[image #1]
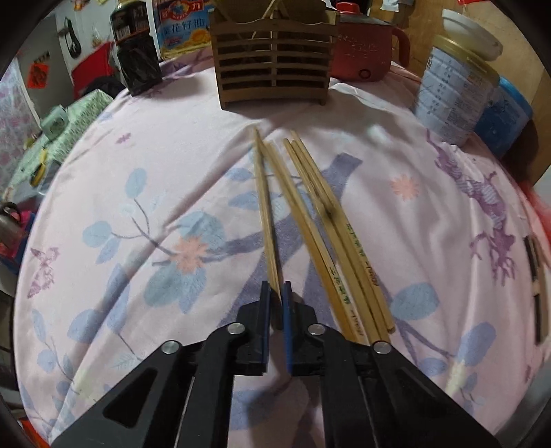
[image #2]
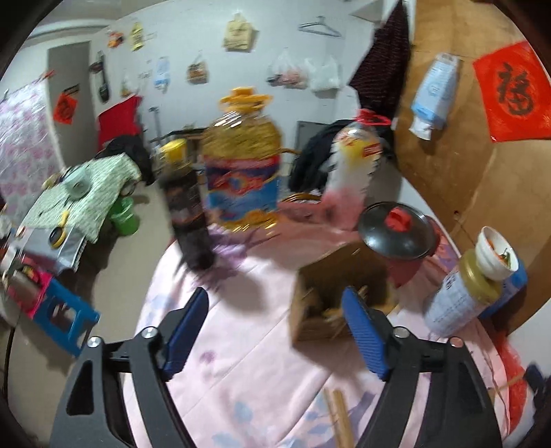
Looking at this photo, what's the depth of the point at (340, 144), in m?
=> 0.392 metres
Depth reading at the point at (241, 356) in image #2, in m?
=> 0.315 metres
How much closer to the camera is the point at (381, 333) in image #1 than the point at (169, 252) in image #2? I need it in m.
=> 0.346 metres
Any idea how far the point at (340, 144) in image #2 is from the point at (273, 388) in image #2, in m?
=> 0.468 metres
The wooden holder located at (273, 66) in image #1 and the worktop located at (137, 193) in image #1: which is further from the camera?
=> the wooden holder
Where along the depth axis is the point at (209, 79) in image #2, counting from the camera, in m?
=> 1.728 metres
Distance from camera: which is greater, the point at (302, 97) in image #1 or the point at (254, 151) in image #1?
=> the point at (302, 97) in image #1
